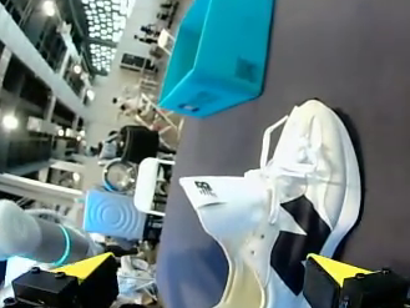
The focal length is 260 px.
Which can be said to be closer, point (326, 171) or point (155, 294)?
point (326, 171)

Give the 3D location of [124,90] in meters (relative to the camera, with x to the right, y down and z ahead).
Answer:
(-2.152, -1.723, 6.727)

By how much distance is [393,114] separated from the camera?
21.6cm

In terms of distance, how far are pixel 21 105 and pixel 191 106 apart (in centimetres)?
693.2

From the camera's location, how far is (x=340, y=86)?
0.295 m

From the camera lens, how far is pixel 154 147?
2907 mm

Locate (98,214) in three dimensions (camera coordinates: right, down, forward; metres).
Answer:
(-1.328, 0.744, 2.994)

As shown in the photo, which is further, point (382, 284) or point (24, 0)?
point (24, 0)

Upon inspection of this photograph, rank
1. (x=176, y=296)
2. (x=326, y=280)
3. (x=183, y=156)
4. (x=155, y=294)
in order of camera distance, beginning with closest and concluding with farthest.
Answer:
1. (x=326, y=280)
2. (x=176, y=296)
3. (x=183, y=156)
4. (x=155, y=294)

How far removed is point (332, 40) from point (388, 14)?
10.3cm

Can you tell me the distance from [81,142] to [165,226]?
6846 mm

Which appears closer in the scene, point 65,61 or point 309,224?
point 309,224

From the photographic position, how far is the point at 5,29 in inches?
147.64

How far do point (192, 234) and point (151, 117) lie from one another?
4.803 meters

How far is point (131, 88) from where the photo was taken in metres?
6.726

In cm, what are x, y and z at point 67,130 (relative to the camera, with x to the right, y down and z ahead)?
(-400.0, -71.6, 691.4)

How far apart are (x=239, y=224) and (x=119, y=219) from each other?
125.21 inches

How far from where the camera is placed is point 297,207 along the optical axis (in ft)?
0.785

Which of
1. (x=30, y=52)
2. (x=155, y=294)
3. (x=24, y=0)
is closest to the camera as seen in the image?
(x=155, y=294)

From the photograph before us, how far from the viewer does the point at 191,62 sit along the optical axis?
823 millimetres

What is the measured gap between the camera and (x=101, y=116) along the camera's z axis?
22.078 ft

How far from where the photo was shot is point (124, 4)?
233.72 inches

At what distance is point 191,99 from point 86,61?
7761mm
